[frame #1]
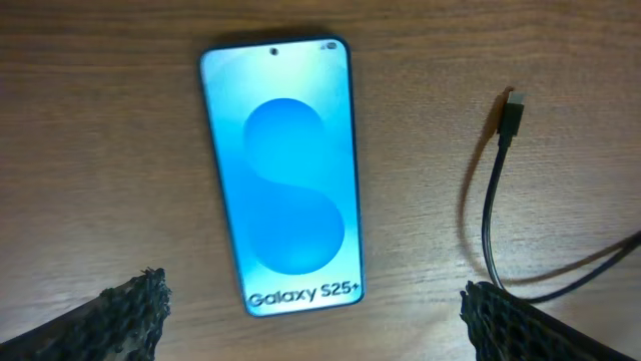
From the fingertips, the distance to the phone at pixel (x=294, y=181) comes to 3.7 in.
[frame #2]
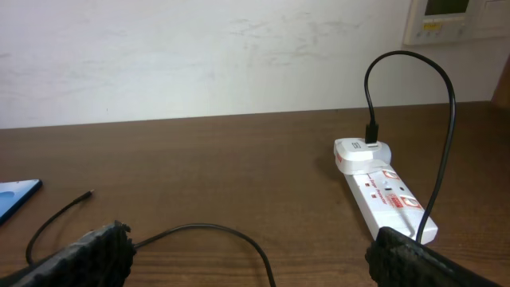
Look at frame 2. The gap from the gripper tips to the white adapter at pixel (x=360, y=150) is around 11.6 in.
